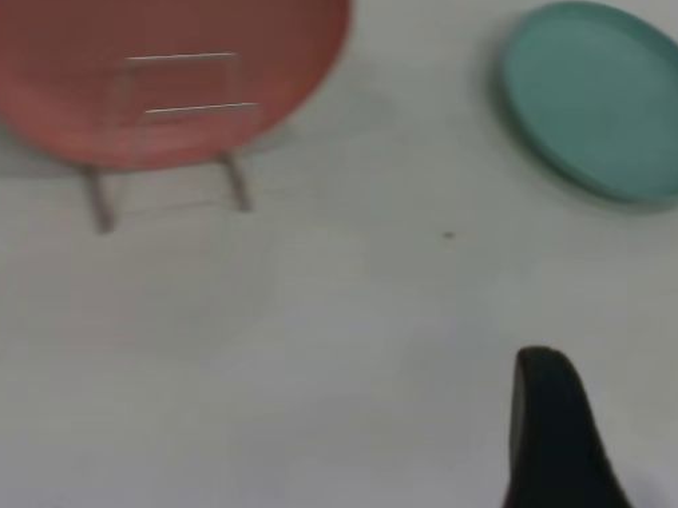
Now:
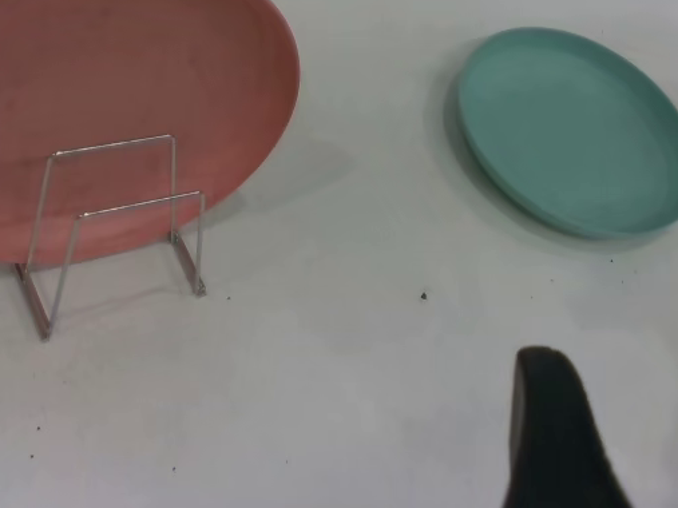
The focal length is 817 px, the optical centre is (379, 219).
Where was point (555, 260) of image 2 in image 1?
[581, 215]
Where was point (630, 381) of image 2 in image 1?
[642, 331]
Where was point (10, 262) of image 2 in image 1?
[81, 162]
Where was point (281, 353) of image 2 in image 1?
[314, 269]
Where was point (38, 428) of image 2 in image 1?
[94, 305]
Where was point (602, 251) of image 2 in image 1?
[627, 213]
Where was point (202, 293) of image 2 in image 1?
[246, 209]
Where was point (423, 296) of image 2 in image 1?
[447, 235]
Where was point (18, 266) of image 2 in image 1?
[88, 169]
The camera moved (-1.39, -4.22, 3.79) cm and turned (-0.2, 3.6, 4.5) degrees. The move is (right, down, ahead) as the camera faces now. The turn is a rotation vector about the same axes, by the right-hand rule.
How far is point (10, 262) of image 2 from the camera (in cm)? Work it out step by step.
Match in image 1: (81, 162)
Lens distortion: small
Without the rotation = (81, 162) rotated by (0.2, -3.6, -4.5) degrees = (18, 184)
Parallax in y = 184 − 262 = -78 px
Pixels from centre = 184 − 219 = -35 px
Depth = (focal length × move down − pixels from centre × move ahead) / parallax = (817 × (-4.22) − (-35) × 3.79) / (-78) = (-3447.74 − (-132.65)) / (-78) = -3315.09 / (-78) = 42.5 cm
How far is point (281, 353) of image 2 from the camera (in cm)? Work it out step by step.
Match in image 1: (314, 269)
Lens distortion: small
Without the rotation = (314, 269) rotated by (0.2, -3.6, -4.5) degrees = (266, 273)
Parallax in y = 273 − 353 = -80 px
Pixels from centre = 273 − 219 = 54 px
Depth = (focal length × move down − pixels from centre × move ahead) / parallax = (817 × (-4.22) − 54 × 3.79) / (-80) = (-3447.74 − 204.66) / (-80) = -3652.4 / (-80) = 45.7 cm
